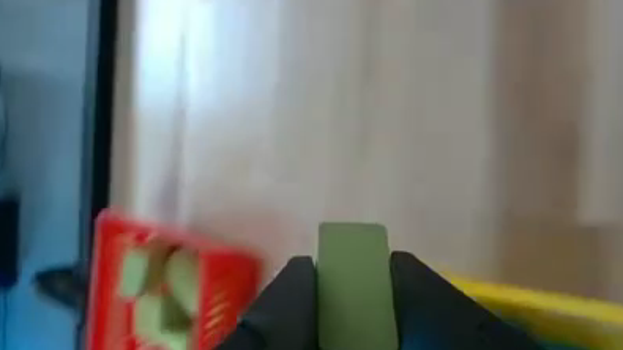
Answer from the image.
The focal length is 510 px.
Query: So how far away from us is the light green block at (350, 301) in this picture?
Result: about 0.094 metres
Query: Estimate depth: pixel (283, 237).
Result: about 0.312 metres
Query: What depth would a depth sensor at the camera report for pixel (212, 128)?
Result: about 0.356 metres
